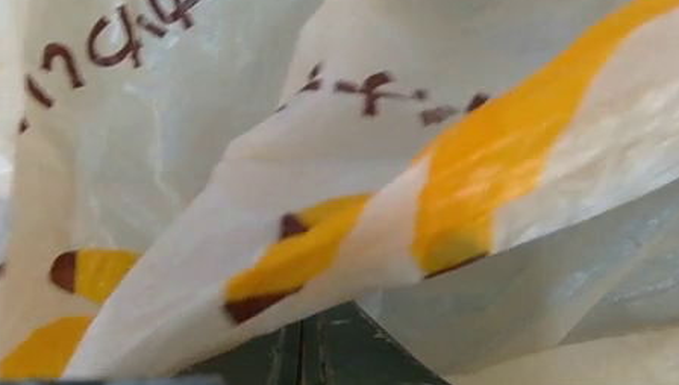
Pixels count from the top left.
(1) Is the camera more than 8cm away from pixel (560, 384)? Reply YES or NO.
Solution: YES
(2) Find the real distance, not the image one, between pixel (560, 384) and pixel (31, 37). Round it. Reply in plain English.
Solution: From pixel (560, 384) to pixel (31, 37) it is 14cm.
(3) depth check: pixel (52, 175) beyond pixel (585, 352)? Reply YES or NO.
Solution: NO
